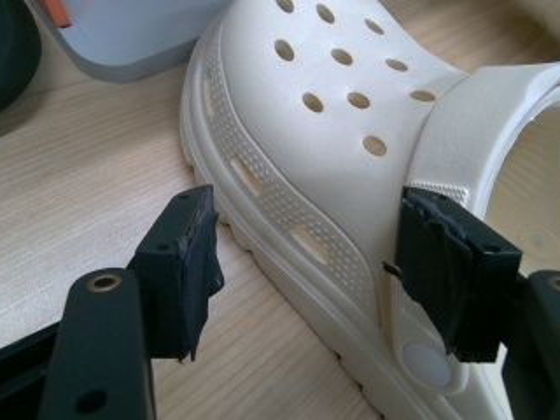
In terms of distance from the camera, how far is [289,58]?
0.14 metres

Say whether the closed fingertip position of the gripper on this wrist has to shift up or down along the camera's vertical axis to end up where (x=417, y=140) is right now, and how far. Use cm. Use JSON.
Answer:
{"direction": "up", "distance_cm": 2.8}

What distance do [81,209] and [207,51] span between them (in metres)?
0.09

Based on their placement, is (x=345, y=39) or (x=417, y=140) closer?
(x=417, y=140)

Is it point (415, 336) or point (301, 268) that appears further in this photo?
point (301, 268)

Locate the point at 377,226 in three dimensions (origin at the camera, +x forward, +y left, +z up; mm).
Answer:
(121, -31, -5)

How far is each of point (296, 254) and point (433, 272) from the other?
0.07 m

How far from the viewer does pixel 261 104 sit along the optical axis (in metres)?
0.14

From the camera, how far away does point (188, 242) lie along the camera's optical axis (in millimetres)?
77

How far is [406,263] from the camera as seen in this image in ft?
0.31

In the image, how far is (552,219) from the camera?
5.85 inches

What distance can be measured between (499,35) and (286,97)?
25.2 centimetres

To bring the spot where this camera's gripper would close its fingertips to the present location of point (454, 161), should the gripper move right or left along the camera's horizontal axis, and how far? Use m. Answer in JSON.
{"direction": "right", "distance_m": 0.040}

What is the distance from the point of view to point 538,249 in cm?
15.7

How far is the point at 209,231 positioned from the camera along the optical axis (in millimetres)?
94

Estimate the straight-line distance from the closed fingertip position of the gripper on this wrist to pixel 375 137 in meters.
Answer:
0.04

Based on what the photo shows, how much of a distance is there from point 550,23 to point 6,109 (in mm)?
404

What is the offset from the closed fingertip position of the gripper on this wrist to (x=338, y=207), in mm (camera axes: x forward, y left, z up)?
(15, -12, 7)

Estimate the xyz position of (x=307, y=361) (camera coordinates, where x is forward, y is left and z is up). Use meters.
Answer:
(0.163, -0.012, -0.065)

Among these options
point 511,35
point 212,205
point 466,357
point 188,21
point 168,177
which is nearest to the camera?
point 466,357

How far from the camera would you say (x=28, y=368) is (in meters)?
0.06

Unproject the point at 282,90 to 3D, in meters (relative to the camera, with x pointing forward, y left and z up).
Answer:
(0.137, -0.001, 0.043)

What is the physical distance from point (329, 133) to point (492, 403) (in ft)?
0.30

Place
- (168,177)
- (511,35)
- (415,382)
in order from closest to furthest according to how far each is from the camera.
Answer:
1. (415,382)
2. (168,177)
3. (511,35)

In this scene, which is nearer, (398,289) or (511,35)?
(398,289)

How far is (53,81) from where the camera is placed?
0.575ft

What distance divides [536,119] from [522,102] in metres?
0.04
